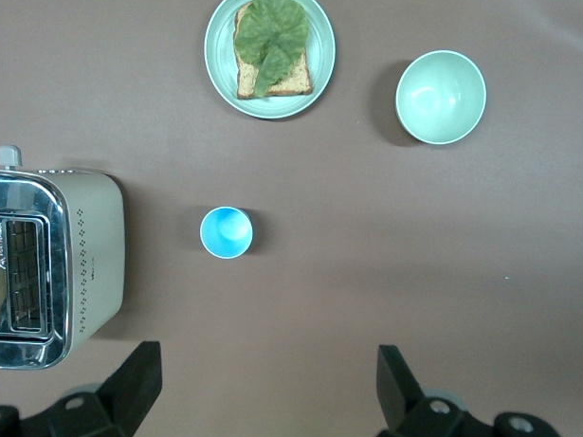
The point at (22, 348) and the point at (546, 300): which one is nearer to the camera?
the point at (22, 348)
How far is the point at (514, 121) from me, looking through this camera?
60.2 centimetres
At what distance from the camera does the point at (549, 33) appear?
58.4 centimetres
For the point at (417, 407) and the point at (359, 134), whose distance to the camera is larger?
the point at (359, 134)
